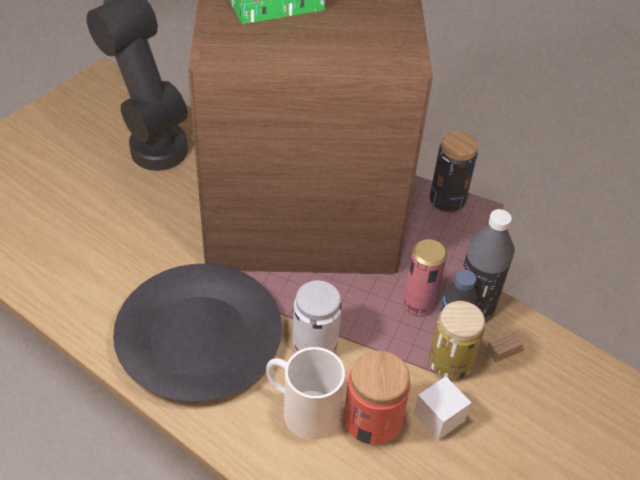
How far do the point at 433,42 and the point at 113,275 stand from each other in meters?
2.080

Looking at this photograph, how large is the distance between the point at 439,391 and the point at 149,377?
0.425 meters

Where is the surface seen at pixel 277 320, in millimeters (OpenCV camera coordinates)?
(-66, 125, 1354)

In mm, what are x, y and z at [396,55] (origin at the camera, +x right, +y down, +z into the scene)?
(104, -250, 1176)

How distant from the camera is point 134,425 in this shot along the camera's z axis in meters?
2.118

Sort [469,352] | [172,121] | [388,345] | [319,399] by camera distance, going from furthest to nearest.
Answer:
[172,121] > [388,345] > [469,352] > [319,399]

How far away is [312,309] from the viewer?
1.250 metres

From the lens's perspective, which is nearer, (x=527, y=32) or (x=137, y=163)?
(x=137, y=163)

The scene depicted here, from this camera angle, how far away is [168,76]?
3.000 metres

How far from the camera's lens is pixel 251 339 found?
1.346 metres

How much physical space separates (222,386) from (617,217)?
69.09 inches

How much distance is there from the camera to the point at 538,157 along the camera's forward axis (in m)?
2.815

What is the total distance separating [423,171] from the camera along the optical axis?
2.748 m

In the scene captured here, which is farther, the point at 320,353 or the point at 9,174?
the point at 9,174

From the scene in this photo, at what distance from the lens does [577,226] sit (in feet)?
8.601

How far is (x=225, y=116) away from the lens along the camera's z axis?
1.189m

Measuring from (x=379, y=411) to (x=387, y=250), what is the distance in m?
0.319
